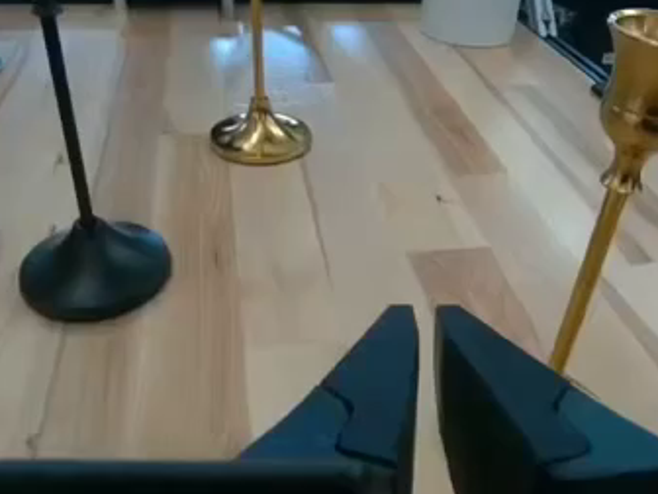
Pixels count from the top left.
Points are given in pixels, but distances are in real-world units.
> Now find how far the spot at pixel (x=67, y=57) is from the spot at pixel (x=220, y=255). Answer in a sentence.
The vector from the spot at pixel (x=220, y=255) to the spot at pixel (x=67, y=57) has a length of 30.6 cm.
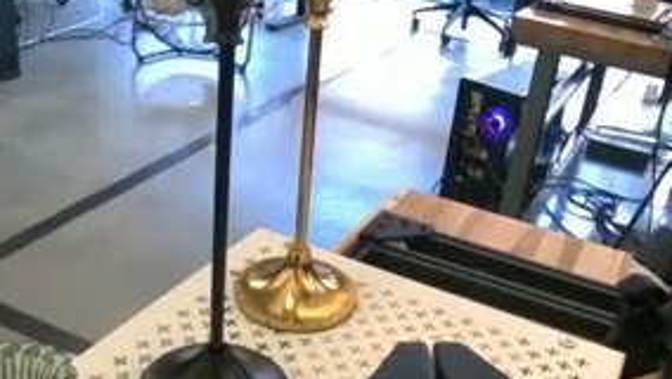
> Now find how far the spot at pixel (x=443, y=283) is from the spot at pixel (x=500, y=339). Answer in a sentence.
The vector from the spot at pixel (x=500, y=339) to the spot at pixel (x=443, y=283) has a length of 34.3 cm.
